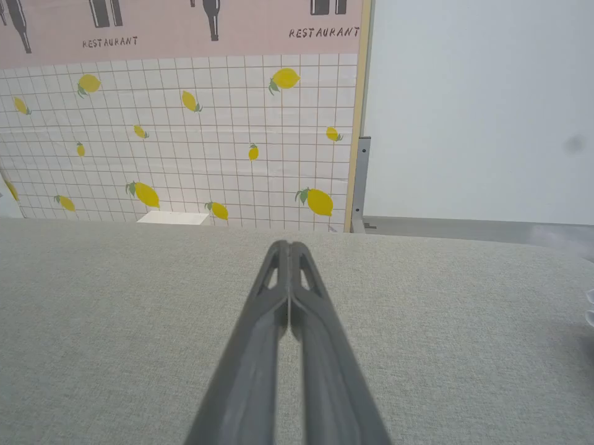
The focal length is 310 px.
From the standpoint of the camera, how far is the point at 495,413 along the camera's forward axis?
218mm

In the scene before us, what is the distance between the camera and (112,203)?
1.059 meters

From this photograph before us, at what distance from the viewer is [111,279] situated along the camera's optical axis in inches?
13.54

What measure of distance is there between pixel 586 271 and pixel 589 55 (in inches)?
32.29

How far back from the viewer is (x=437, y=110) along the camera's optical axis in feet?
3.136

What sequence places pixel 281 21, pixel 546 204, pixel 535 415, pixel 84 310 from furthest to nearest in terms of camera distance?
pixel 546 204 > pixel 281 21 > pixel 84 310 > pixel 535 415

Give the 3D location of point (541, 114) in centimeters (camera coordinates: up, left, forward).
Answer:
(32.1, -72.8, 92.9)

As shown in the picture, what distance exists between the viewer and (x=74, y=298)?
0.313 metres

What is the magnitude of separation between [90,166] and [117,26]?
17.94 inches

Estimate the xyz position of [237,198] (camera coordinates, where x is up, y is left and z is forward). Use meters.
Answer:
(0.078, 0.193, 0.992)

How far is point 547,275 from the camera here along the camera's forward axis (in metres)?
0.377

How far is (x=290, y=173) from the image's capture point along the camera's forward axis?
0.933 metres

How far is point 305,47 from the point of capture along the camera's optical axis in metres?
0.781

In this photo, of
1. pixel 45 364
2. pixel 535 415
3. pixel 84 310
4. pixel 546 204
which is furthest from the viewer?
pixel 546 204

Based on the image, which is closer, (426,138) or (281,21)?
(281,21)

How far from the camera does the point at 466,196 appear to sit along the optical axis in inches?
42.16

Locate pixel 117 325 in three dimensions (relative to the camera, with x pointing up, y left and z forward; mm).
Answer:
(-99, 170, 281)

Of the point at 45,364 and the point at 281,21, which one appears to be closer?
the point at 45,364

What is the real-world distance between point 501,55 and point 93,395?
45.21 inches

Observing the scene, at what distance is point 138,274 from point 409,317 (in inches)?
11.91

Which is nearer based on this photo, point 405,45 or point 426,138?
point 405,45

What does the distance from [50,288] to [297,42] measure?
75.5cm

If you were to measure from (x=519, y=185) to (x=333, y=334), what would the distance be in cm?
121.1
